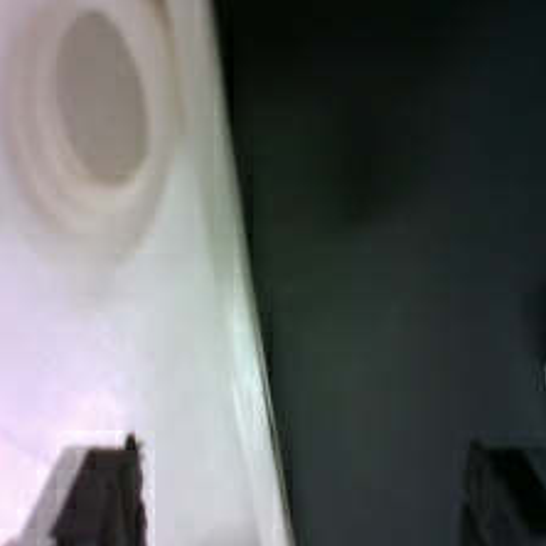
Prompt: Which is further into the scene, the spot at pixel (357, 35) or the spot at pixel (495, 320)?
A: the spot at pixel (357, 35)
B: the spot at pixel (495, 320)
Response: B

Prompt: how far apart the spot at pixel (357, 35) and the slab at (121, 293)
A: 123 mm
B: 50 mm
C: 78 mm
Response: C

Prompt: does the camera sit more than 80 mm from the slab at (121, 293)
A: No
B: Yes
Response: B

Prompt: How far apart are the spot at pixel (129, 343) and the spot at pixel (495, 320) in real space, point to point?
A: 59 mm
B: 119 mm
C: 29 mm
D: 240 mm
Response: B

